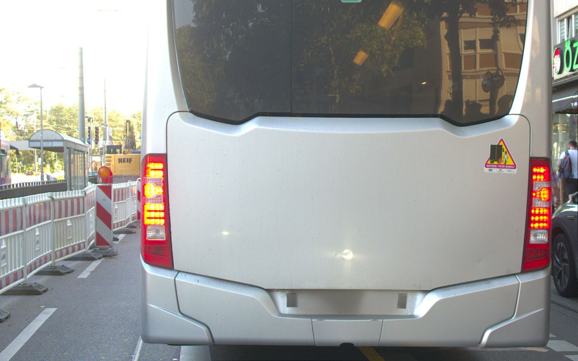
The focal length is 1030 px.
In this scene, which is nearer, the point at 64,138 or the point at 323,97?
the point at 323,97

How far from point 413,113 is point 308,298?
4.09 feet

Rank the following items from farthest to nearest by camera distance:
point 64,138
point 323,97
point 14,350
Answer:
1. point 64,138
2. point 14,350
3. point 323,97

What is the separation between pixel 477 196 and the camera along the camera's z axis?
19.9 feet

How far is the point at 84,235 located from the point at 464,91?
35.0 feet

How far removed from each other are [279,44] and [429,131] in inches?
39.8

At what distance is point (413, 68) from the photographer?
20.0 feet

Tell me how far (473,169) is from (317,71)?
3.57 feet

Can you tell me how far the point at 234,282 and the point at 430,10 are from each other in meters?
1.96

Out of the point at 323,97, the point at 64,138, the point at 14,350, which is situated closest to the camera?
the point at 323,97

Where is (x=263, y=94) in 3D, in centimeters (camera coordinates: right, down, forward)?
(-14, -48, 610)

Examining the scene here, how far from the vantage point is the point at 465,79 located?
610 cm

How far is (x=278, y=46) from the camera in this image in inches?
239

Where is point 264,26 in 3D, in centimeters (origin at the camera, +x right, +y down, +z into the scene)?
(-13, -88, 606)

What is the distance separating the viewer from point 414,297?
609 centimetres

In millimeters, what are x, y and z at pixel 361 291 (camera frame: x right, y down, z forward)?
(442, 676, 6119)

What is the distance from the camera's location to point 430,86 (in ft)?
19.8

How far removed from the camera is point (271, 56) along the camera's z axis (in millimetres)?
6063

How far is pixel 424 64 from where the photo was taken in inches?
240

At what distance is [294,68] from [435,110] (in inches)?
34.2

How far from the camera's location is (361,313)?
606 centimetres

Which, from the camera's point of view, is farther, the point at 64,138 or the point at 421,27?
the point at 64,138

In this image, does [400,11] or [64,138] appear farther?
[64,138]
